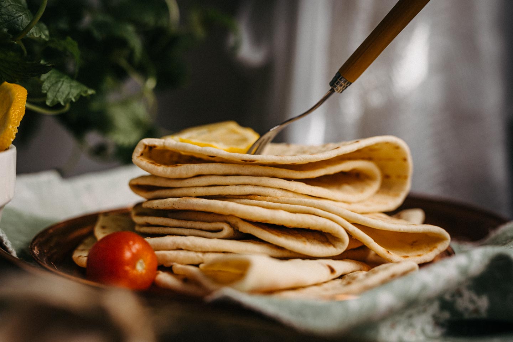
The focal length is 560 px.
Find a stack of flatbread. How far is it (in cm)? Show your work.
Pixel: (280, 218)
Edge pixels: (108, 218), (446, 233)
Size in pixels = √((446 − 108)² + (233 − 218)²) = 338 px
Real size ≈ 16.0 cm
Depth = focal length × real size / size in pixels = 560 × 16.0 / 338 = 26.5 cm
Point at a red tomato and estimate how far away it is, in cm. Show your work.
Pixel: (122, 261)
Edge pixels: (87, 257), (157, 265)
Size in pixels = √((157 − 87)² + (265 − 257)²) = 70 px
Real size ≈ 3.0 cm
Depth = focal length × real size / size in pixels = 560 × 3.0 / 70 = 24.0 cm
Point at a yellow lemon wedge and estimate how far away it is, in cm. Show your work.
Pixel: (219, 136)
Edge pixels: (162, 137), (258, 138)
Size in pixels = √((258 − 162)² + (138 − 137)²) = 96 px
Real size ≈ 5.5 cm
Depth = focal length × real size / size in pixels = 560 × 5.5 / 96 = 32.1 cm
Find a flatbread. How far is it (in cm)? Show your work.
Pixel: (321, 227)
Edge pixels: (144, 202), (446, 245)
Size in pixels = √((446 − 144)² + (245 − 202)²) = 305 px
Real size ≈ 14.1 cm
Depth = focal length × real size / size in pixels = 560 × 14.1 / 305 = 25.9 cm
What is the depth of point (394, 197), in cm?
31.3
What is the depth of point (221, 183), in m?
0.266
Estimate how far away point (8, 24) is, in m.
0.263
